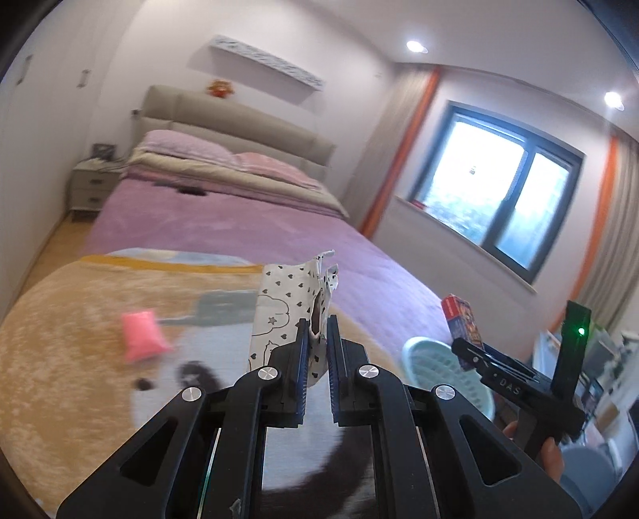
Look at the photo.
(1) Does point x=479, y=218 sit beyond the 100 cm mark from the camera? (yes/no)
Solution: Yes
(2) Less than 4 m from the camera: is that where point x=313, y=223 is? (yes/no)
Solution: Yes
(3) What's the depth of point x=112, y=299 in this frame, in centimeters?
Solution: Roughly 21.6 cm
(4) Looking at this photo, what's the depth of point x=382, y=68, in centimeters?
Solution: Roughly 216.2 cm
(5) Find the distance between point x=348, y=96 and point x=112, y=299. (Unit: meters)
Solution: Roughly 2.791 m
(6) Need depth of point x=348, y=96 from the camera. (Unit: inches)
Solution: Roughly 87.3 in
